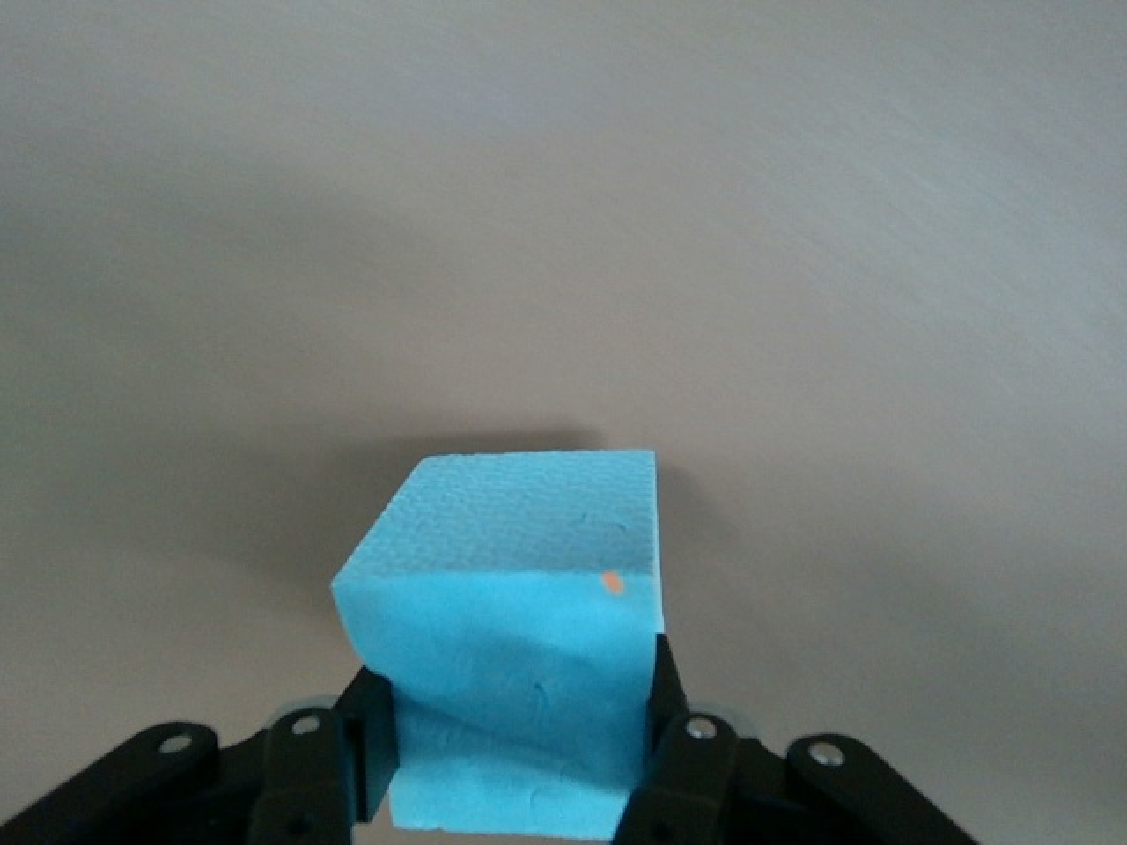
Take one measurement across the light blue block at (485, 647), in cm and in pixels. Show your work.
Real size ≈ 5.5 cm
Endpoints: (356, 651), (653, 643)
Size in pixels = √((653 − 356)² + (651 − 643)²) = 297 px
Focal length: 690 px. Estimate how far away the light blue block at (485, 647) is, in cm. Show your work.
Distance = focal length × real size ÷ size in pixels = 690 × 5.5 ÷ 297 = 12.8 cm
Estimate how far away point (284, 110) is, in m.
0.167
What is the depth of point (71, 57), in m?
0.165
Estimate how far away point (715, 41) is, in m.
0.161
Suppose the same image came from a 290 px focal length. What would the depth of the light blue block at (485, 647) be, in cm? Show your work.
Distance = focal length × real size ÷ size in pixels = 290 × 5.5 ÷ 297 = 5.4 cm
